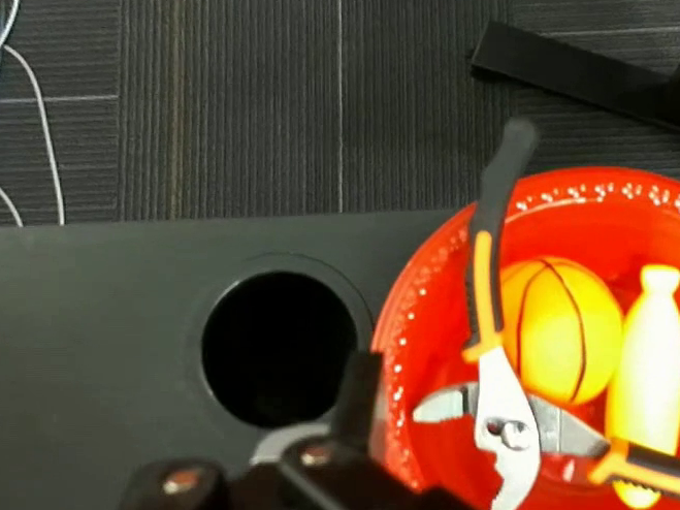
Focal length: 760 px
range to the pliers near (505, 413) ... 10.7 inches
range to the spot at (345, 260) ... 13.6 inches
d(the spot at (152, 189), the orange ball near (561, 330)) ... 38.2 inches
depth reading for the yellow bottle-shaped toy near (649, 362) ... 10.9 inches
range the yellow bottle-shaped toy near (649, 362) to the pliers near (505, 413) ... 2.4 inches
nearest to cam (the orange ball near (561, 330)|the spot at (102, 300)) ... the orange ball near (561, 330)
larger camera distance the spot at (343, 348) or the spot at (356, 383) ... the spot at (343, 348)
